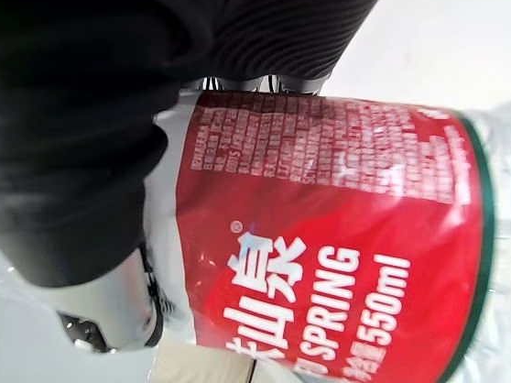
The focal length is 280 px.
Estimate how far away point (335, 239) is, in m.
0.066
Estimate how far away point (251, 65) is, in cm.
7.3
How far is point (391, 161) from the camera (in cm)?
6.9
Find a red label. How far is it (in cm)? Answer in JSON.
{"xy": [325, 219], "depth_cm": 6.6}
